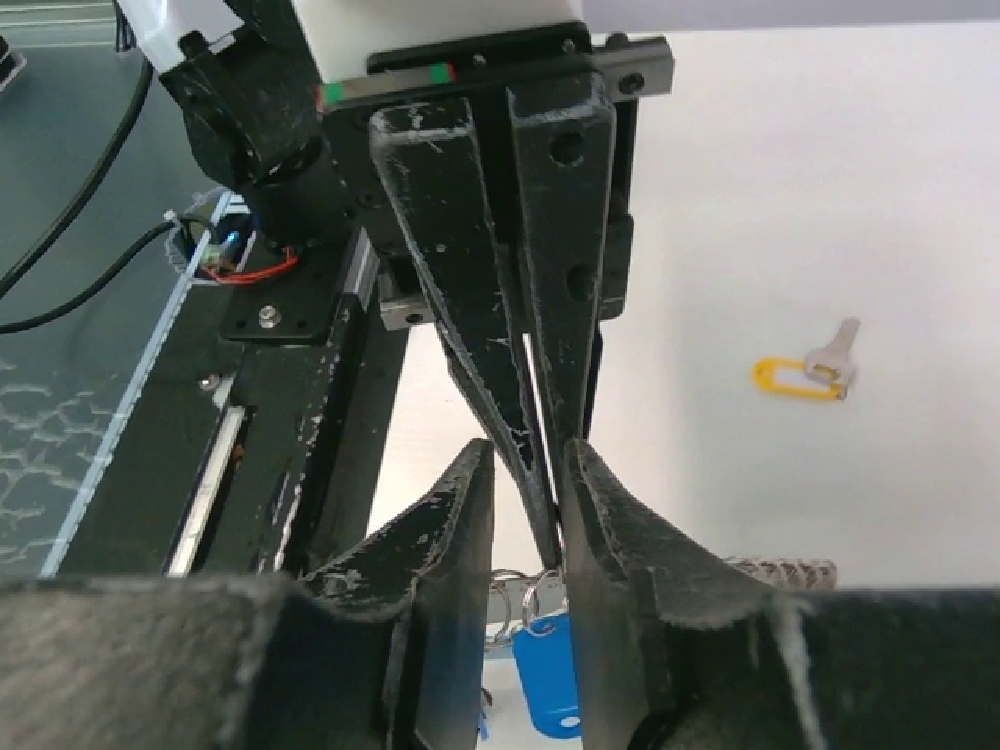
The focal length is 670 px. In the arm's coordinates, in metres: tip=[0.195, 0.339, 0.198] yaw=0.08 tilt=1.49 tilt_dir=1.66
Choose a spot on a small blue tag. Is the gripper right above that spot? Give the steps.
Small blue tag: at (541, 649)
Spot straight below the gripper: (539, 502)
Error right in the image ≈ -0.001 m
Error up in the image ≈ -0.031 m
Image right, in the arm's axes = (cos(yaw), sin(yaw)) = (cos(0.08), sin(0.08)) = (0.997, 0.080)
Image up, in the arm's axes = (-sin(yaw), cos(yaw)) = (-0.080, 0.997)
Move = error right × image right + error up × image up = -0.001 × (0.997, 0.080) + (-0.031) × (-0.080, 0.997) = (0.001, -0.031) m
Goal = tip + move = (0.195, 0.339) + (0.001, -0.031) = (0.196, 0.308) m
Distance to move = √(0.001² + (-0.031)²) = 0.031 m
Lined up (within 0.02 m)? 0.031 ≥ 0.02, so no
